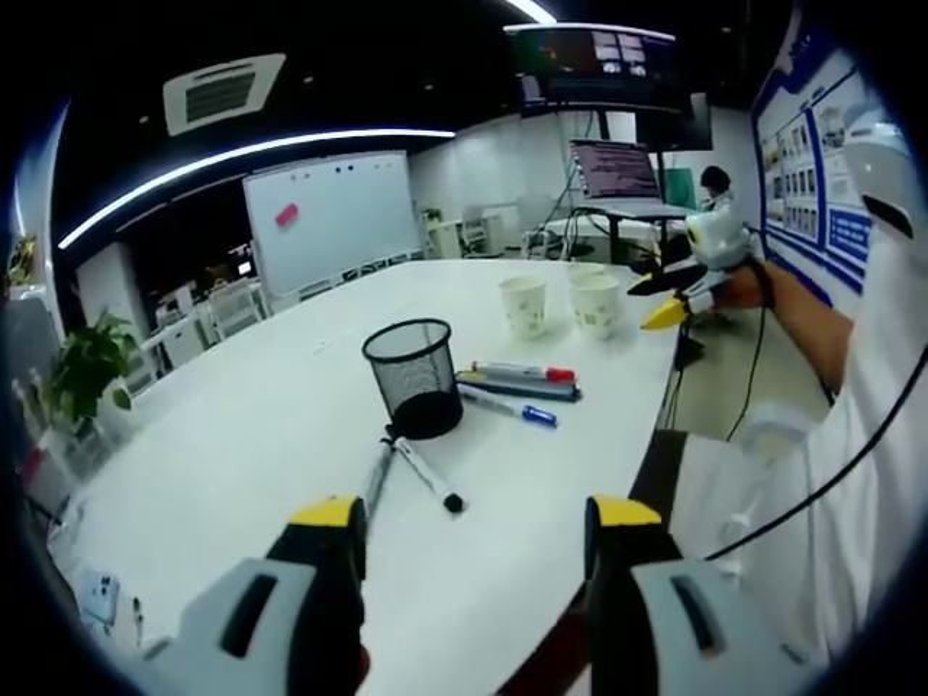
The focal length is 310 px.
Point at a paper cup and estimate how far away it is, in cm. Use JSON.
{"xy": [524, 293], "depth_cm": 42.2}
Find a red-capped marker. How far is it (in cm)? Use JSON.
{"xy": [490, 369], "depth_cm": 38.2}
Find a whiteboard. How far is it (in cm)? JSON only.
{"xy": [329, 216], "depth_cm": 122.9}
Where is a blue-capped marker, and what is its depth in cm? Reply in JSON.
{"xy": [471, 395], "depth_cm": 34.2}
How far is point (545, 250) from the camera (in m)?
2.393
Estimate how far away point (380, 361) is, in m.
0.255
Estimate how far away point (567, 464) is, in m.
0.243
